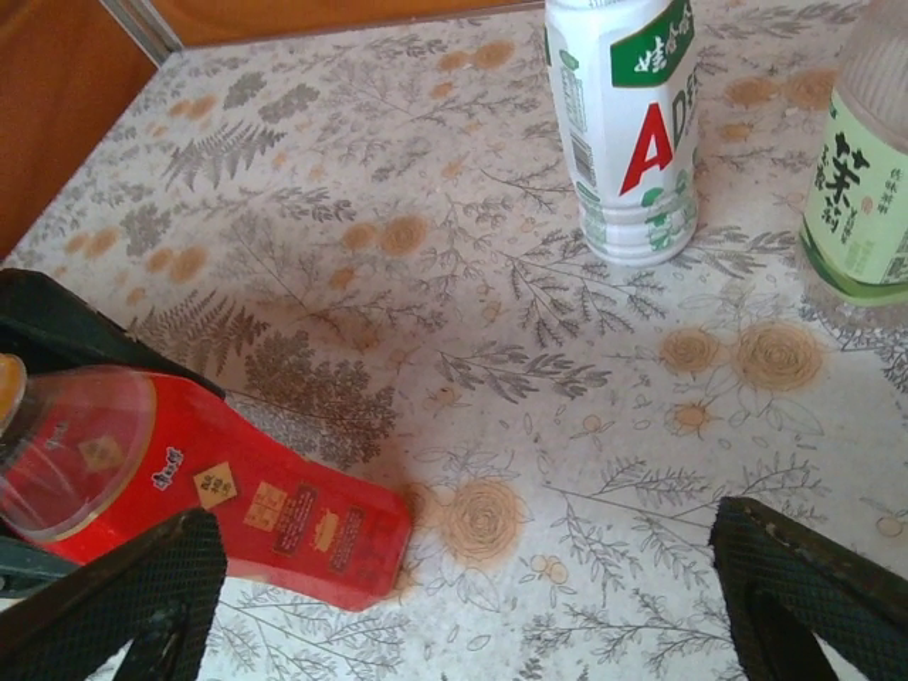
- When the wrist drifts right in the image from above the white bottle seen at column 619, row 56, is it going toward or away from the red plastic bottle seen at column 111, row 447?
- Away from
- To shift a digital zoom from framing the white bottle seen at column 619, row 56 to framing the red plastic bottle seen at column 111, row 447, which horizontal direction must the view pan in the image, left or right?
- Left
